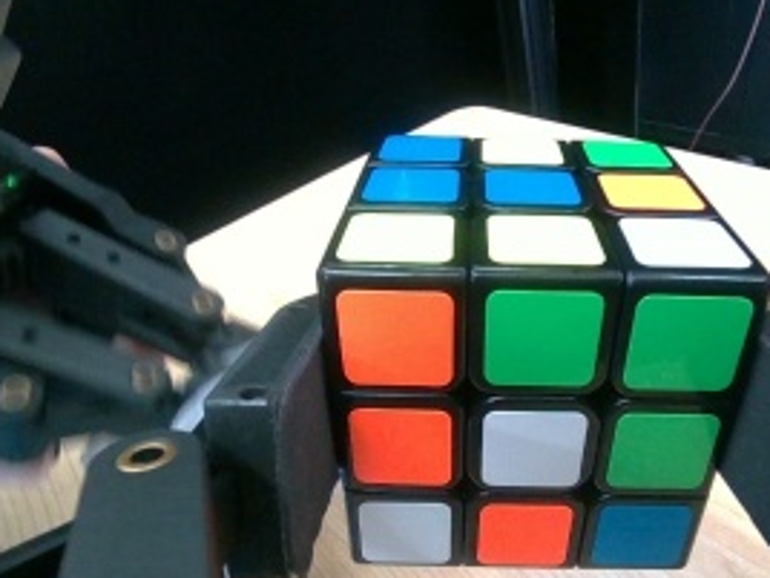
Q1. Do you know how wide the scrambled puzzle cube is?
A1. 6 cm.

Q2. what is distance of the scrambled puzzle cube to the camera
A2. 8 cm.

